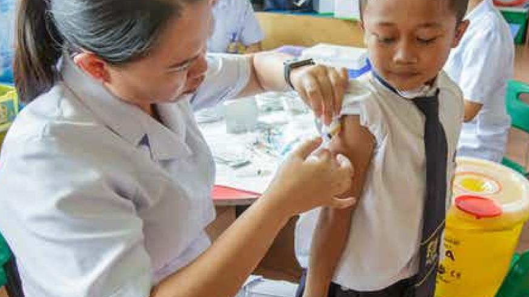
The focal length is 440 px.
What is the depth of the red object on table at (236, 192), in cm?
127.9
